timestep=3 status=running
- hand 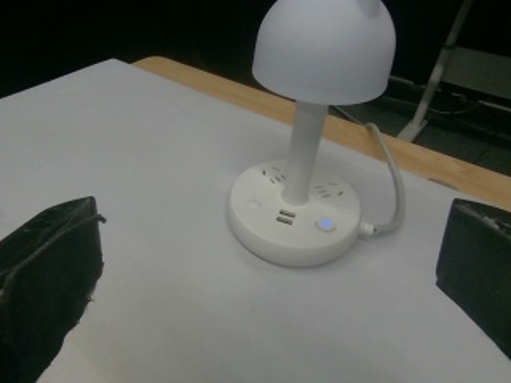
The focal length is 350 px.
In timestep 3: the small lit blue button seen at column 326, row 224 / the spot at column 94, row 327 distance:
19.0 cm
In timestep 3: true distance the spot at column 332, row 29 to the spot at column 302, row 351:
20.4 cm
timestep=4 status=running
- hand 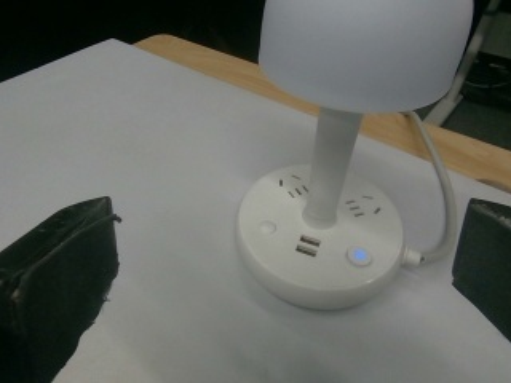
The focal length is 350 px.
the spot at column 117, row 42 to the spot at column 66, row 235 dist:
54.2 cm
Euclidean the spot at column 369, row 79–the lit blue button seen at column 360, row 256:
12.5 cm
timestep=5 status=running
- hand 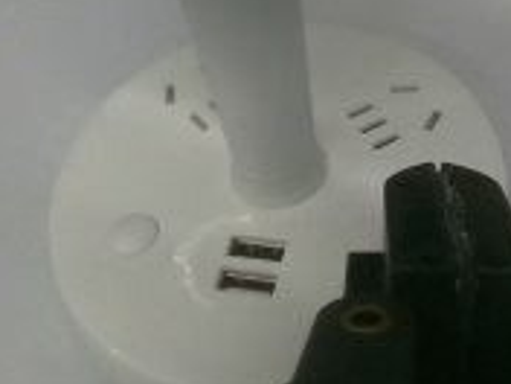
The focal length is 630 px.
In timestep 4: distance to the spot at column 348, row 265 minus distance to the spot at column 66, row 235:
15.2 cm
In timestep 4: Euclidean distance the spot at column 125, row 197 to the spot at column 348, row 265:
19.3 cm
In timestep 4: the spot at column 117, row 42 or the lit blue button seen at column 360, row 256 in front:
The lit blue button seen at column 360, row 256
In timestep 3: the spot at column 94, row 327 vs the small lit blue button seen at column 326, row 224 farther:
The small lit blue button seen at column 326, row 224
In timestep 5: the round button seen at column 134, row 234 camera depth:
15.7 cm
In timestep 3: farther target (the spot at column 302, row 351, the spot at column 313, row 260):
The spot at column 313, row 260
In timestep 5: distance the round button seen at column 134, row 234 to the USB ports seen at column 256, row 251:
3.0 cm
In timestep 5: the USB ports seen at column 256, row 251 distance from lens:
14.8 cm
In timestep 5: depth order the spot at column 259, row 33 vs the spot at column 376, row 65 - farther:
The spot at column 376, row 65
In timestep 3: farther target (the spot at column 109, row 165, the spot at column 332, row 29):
The spot at column 109, row 165
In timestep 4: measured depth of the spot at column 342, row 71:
13.0 cm
